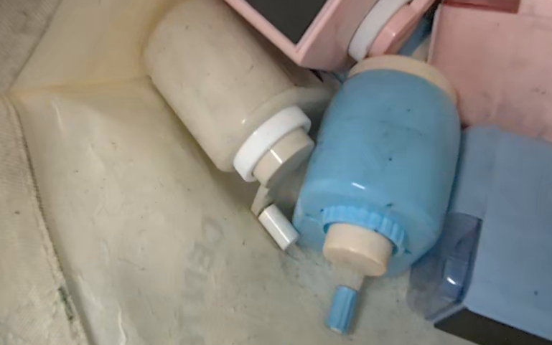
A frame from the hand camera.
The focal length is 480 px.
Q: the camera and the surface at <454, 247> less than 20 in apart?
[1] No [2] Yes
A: 2
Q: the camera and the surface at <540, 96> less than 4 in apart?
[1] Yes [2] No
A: 2
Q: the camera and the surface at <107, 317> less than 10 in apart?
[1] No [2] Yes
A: 2
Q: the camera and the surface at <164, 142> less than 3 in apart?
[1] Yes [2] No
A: 2
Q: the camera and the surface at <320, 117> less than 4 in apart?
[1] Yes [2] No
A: 2
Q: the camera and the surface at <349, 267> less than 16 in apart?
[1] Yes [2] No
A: 1
